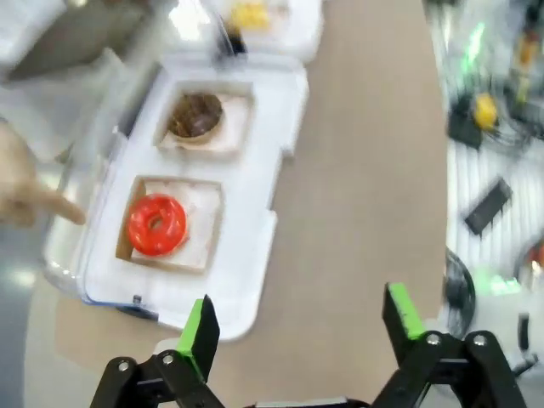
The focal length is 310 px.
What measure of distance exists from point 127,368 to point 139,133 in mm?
478

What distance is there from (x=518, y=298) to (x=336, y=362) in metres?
0.304

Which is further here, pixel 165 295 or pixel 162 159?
pixel 162 159

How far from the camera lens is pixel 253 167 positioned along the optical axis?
0.451m

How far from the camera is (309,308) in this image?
390 millimetres

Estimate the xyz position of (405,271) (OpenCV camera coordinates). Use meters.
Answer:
(0.183, 0.086, 0.390)

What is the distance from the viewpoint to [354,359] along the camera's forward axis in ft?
1.193

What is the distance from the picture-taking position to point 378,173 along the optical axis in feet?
1.435

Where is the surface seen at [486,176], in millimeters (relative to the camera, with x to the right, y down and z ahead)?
(475, -71, 563)

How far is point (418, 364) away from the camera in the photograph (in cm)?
8.3

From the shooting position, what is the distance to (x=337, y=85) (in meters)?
0.497

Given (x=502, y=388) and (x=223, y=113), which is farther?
(x=223, y=113)

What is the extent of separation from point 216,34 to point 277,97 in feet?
0.506

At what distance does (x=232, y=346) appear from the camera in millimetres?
384

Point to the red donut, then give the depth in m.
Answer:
(155, 223), 0.412 m

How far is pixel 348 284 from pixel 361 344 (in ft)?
0.276

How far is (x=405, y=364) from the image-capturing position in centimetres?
8.5

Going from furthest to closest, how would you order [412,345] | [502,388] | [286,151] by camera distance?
[286,151], [412,345], [502,388]
